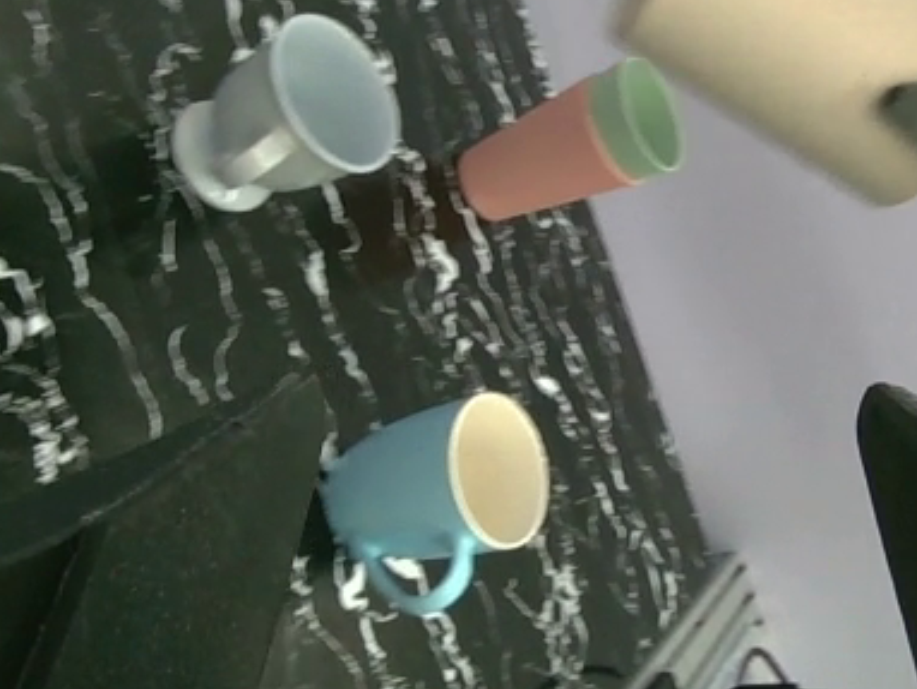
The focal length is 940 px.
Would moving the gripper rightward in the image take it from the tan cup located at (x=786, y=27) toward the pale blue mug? no
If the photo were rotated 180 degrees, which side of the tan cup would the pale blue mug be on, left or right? right
